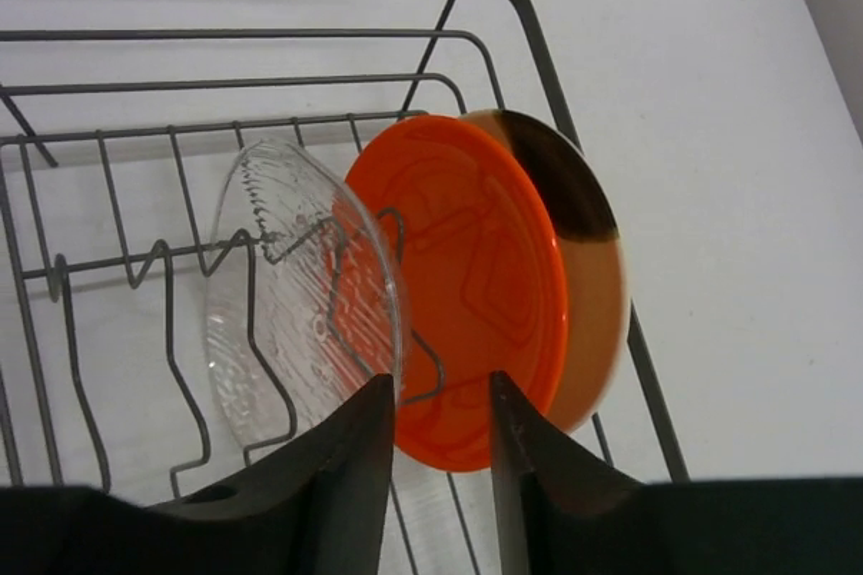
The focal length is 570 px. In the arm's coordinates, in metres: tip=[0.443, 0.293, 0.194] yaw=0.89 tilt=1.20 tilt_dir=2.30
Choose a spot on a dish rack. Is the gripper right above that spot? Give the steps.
Dish rack: pixel (112, 158)
Where the gripper would land: (340, 433)
Error right in the picture: about -0.121 m
Error up in the picture: about 0.131 m
Picture right, in the arm's axes = (cos(yaw), sin(yaw)) = (cos(0.89), sin(0.89)) = (0.629, 0.777)
Picture up, in the arm's axes = (-sin(yaw), cos(yaw)) = (-0.777, 0.629)
Move = error right * picture right + error up * picture up = -0.121 * (0.629, 0.777) + 0.131 * (-0.777, 0.629) = (-0.178, -0.012) m
Target = tip + move = (0.443, 0.293) + (-0.178, -0.012) = (0.265, 0.281) m
Length of the move = sqrt((-0.178)^2 + (-0.012)^2) = 0.178 m
Lined up (within 0.02 m)? 0.178 >= 0.02, so no
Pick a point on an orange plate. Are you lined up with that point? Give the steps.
Orange plate: pixel (481, 265)
Where the gripper would land: (340, 433)
Error right in the picture: about 0.034 m
Error up in the picture: about 0.055 m
Picture right, in the arm's axes = (cos(yaw), sin(yaw)) = (cos(0.89), sin(0.89)) = (0.629, 0.777)
Picture up, in the arm's axes = (-sin(yaw), cos(yaw)) = (-0.777, 0.629)
Move = error right * picture right + error up * picture up = 0.034 * (0.629, 0.777) + 0.055 * (-0.777, 0.629) = (-0.021, 0.061) m
Target = tip + move = (0.443, 0.293) + (-0.021, 0.061) = (0.422, 0.354) m
Length of the move = sqrt((-0.021)^2 + 0.061^2) = 0.065 m
Lined up (within 0.02 m)? 0.065 >= 0.02, so no
